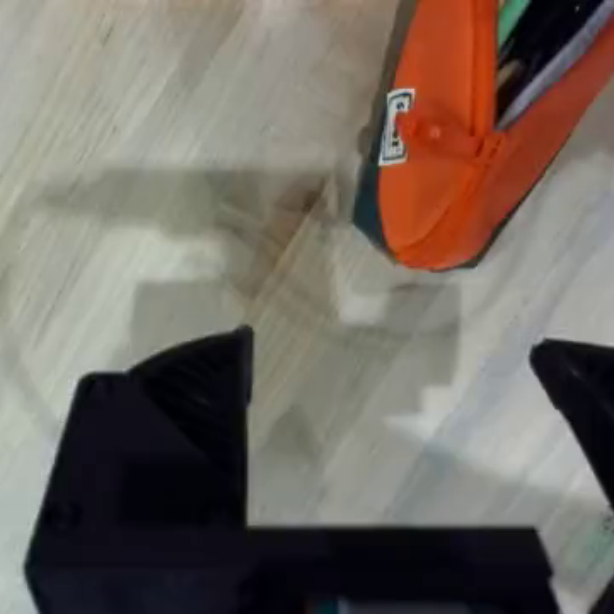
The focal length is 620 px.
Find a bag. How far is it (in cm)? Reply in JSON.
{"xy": [454, 169], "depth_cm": 27.7}
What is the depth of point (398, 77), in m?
0.326
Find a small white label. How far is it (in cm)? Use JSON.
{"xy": [401, 96], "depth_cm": 31.6}
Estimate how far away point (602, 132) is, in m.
0.366
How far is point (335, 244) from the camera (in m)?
0.361
